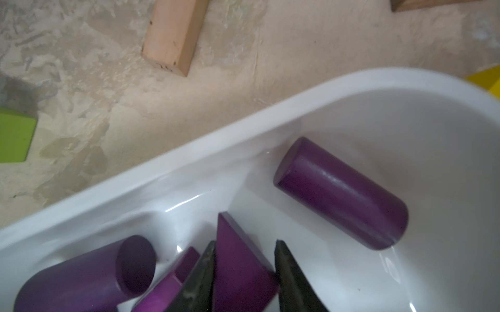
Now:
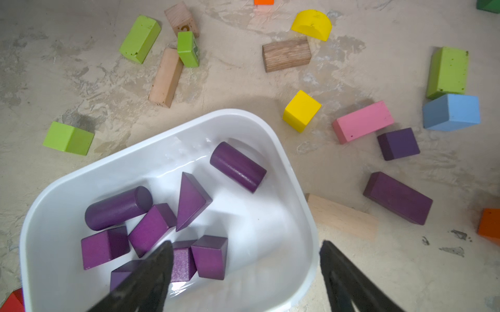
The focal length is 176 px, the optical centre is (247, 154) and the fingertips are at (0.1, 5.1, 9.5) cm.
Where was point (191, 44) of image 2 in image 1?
out of view
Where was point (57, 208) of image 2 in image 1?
out of view
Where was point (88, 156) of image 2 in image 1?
[29, 162]
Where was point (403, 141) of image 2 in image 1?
out of view
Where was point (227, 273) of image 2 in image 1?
out of view
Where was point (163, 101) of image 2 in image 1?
[175, 60]
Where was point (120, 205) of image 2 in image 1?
[87, 285]
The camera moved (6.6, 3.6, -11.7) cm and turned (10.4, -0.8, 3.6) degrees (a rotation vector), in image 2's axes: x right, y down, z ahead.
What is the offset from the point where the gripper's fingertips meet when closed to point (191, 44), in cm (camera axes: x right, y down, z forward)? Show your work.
Match in image 1: out of view, so can't triangulate
Depth by eye ≈ 22.9 cm
Right of the camera ≈ -7.3 cm
Down from the camera ≈ -13.4 cm
Offset = (right, down, depth) − fingertips = (-7.3, -13.4, 22.9) − (0.1, 5.1, 9.5) = (-7.4, -18.5, 13.4) cm
Between the fingers? no
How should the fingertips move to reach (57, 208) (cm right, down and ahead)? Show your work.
Match in image 1: out of view, so can't triangulate
Depth by eye ≈ 18.1 cm
Right of the camera ≈ -19.6 cm
Down from the camera ≈ 5.2 cm
Offset = (right, down, depth) − fingertips = (-19.6, 5.2, 18.1) − (0.1, 5.1, 9.5) = (-19.7, 0.1, 8.6) cm
Between the fingers? no
